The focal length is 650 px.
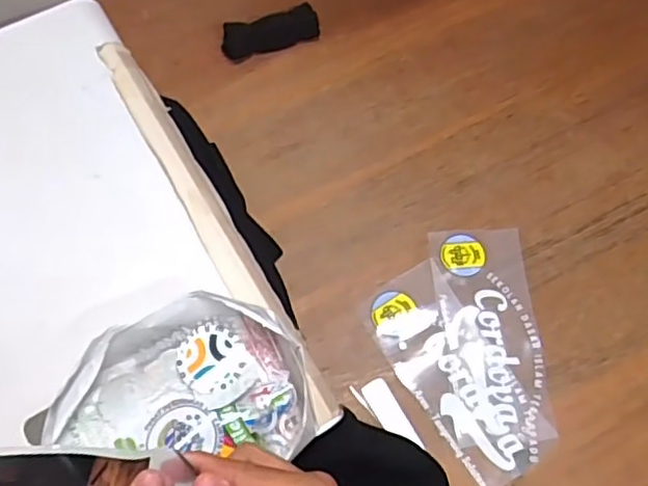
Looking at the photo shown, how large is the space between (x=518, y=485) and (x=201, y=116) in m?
0.574

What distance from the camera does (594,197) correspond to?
0.808m

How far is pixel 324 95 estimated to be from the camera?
2.797ft

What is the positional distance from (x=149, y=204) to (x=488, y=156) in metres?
0.436

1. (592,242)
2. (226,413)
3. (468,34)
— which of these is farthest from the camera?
(468,34)

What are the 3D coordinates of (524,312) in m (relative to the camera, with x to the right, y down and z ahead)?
(0.233, 0.080, 0.755)

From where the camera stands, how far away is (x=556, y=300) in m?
0.757

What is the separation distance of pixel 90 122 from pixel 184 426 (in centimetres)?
30.8

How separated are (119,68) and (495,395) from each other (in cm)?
52.5

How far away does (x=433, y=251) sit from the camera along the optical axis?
0.777 metres

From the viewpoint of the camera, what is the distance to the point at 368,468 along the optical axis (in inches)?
26.10

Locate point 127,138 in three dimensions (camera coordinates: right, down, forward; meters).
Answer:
(-0.188, -0.100, 0.620)

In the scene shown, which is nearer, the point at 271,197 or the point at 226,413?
the point at 226,413

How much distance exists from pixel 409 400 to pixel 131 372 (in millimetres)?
320

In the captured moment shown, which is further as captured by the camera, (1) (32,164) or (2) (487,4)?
(2) (487,4)

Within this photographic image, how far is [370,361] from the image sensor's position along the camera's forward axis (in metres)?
0.727

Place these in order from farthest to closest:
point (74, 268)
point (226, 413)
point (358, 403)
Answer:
point (358, 403)
point (74, 268)
point (226, 413)

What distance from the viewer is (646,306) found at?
2.503ft

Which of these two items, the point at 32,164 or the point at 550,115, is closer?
the point at 32,164

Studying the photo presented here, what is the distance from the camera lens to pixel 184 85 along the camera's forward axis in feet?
2.806

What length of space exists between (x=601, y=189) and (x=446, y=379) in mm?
317

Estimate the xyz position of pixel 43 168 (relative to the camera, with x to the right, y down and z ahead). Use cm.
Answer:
(-26.4, -7.0, 61.1)

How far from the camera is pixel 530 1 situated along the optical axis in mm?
921
